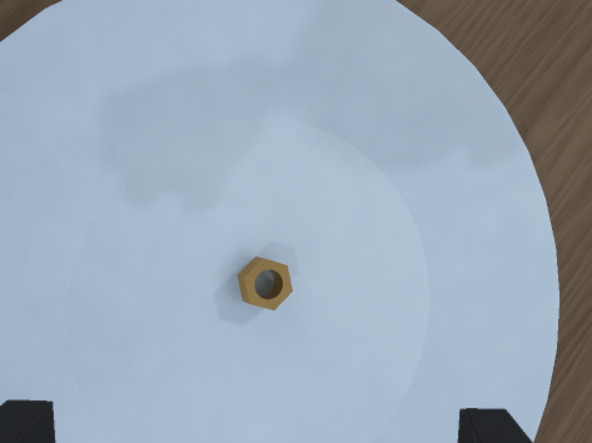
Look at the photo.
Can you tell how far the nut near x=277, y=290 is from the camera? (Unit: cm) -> 21.1 centimetres
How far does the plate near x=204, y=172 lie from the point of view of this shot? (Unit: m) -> 0.206 metres
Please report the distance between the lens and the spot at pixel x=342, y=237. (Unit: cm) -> 22.6 centimetres
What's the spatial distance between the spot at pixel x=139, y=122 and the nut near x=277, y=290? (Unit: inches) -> 2.9 inches
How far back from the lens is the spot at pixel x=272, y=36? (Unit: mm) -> 204 millimetres
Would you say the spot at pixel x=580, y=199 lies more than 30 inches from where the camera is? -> no
